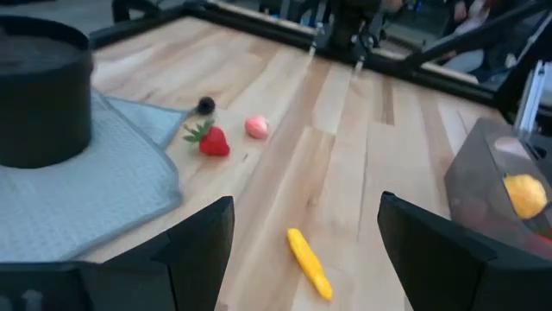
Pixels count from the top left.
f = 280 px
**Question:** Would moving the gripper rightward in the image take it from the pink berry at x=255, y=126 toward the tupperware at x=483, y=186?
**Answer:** yes

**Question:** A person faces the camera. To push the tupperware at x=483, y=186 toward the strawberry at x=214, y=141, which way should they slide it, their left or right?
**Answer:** right

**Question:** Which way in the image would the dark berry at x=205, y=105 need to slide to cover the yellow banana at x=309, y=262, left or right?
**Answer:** right

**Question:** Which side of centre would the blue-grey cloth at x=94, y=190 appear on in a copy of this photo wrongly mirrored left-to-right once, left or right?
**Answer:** right

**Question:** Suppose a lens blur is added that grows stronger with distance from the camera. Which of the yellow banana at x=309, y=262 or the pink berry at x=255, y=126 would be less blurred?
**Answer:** the yellow banana

